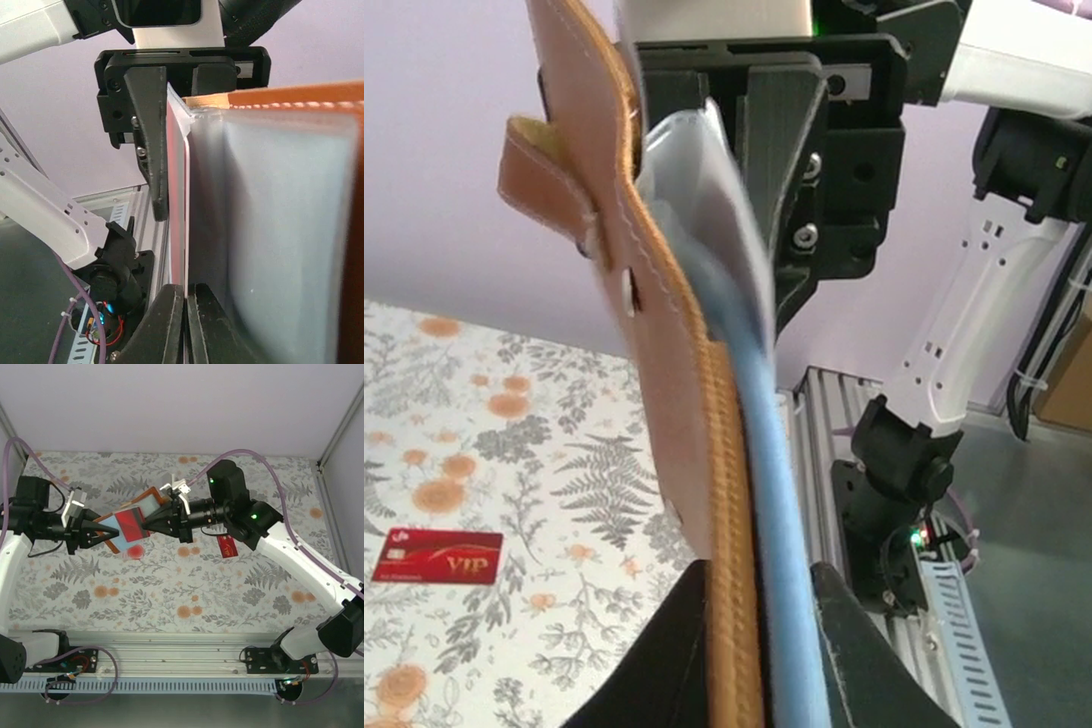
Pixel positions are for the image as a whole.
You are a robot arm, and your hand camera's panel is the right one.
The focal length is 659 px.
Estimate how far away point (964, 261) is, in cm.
50.6
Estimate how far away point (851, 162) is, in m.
0.190
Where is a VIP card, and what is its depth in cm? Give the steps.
Pixel: (438, 555)
Edge pixels: (378, 555), (498, 559)
Size in pixels = √((498 − 378)² + (559 − 555)²) = 120 px
Physical size ≈ 8.7 cm
Distance = focal length × physical size / size in pixels = 659 × 8.7 / 120 = 47.8 cm
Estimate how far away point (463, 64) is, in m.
0.734
